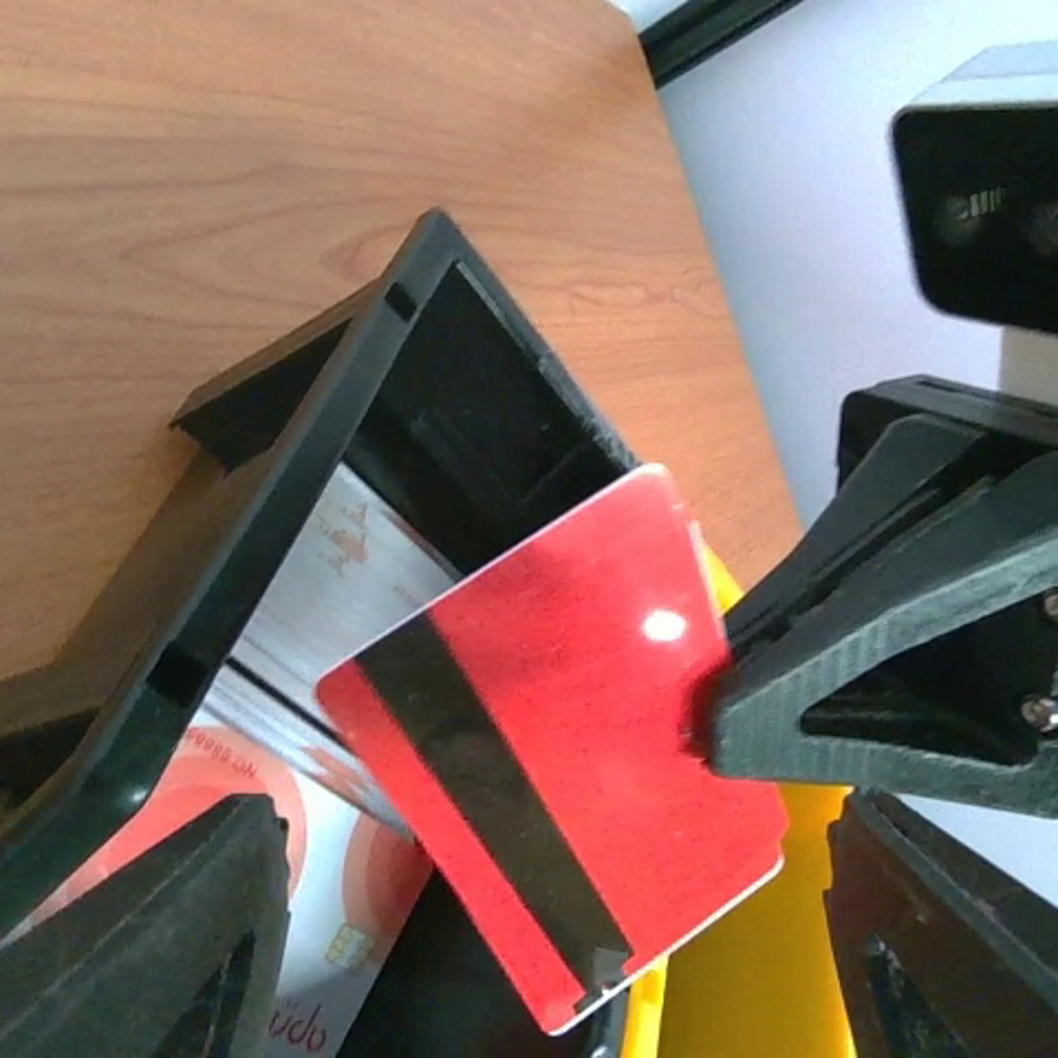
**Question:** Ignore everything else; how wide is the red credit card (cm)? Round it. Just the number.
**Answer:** 5

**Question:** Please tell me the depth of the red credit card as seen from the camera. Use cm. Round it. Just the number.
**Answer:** 12

